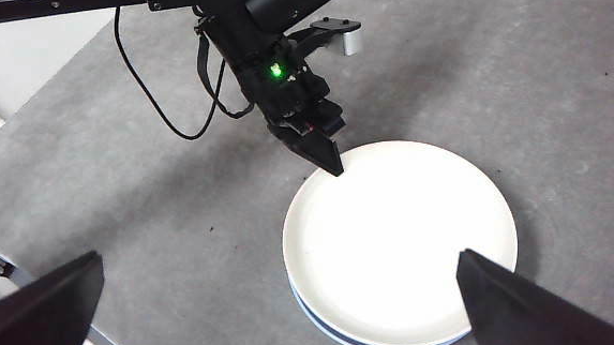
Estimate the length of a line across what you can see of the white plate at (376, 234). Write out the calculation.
Actual size ≈ 20.4 cm
Edge pixels: (333, 329), (458, 157)
Size in the image = √((458 − 333)² + (329 − 157)²) = 213 px
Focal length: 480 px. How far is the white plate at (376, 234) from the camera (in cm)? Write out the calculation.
Depth = focal length × actual size / size in the image = 480 × 20.4 / 213 = 46.0 cm
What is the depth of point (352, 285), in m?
0.456
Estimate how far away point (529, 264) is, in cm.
42.5
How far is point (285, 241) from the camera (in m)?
0.480
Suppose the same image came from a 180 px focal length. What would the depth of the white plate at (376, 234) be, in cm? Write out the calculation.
Depth = focal length × actual size / size in the image = 180 × 20.4 / 213 = 17.2 cm
